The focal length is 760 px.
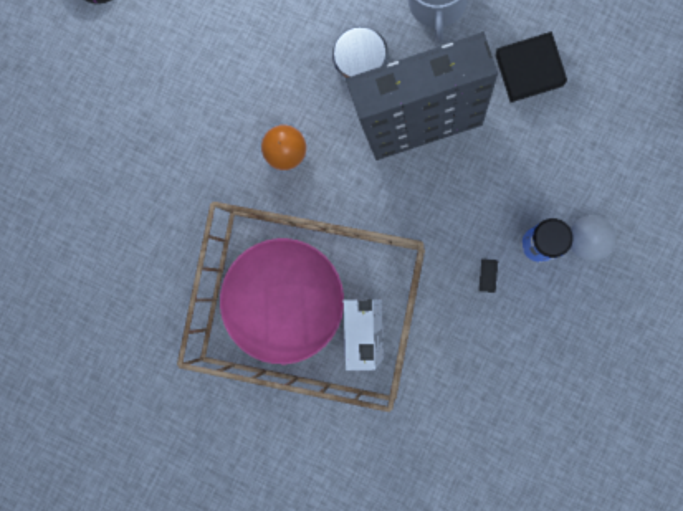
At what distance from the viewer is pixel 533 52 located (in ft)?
3.632

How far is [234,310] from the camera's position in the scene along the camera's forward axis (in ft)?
3.789

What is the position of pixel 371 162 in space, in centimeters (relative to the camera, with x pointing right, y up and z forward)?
(4.6, 14.2, 116.4)

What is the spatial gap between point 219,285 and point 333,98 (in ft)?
1.106

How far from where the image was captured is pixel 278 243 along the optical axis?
1.142 m

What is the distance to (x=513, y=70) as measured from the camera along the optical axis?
1.109m

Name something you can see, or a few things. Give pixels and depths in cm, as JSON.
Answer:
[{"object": "can", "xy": [359, 52], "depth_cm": 114.0}, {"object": "bowl", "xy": [281, 301], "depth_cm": 116.5}]

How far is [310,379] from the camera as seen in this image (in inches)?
45.29

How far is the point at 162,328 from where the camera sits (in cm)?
118.9

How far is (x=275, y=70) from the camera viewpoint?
46.84 inches

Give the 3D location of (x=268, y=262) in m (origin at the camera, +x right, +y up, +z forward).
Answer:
(-0.110, -0.010, 1.163)

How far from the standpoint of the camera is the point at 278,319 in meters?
1.165

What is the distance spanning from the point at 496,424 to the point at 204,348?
0.455 m
